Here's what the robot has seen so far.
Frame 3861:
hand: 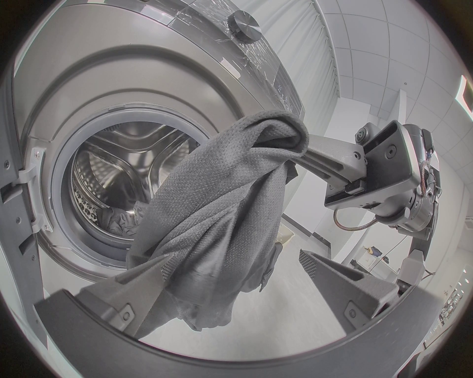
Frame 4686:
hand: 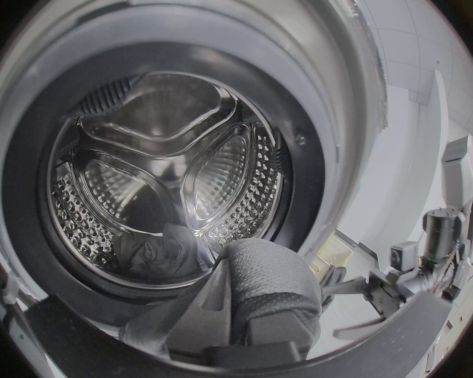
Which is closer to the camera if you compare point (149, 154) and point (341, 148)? point (341, 148)
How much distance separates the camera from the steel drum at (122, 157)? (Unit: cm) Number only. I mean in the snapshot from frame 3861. 32.3
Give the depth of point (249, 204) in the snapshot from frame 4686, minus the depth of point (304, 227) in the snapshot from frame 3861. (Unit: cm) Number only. -183.6
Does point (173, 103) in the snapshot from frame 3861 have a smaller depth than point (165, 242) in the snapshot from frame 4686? Yep.
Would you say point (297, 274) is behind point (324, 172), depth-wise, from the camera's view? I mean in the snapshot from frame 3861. Yep.
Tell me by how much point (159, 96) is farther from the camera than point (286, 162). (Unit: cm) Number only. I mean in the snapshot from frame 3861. 3.0
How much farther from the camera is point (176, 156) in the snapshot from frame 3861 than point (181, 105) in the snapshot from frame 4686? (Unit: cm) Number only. 18.0
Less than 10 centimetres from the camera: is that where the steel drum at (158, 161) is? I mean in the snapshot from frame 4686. Nope.
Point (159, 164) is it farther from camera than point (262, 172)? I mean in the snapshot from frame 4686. Nope.
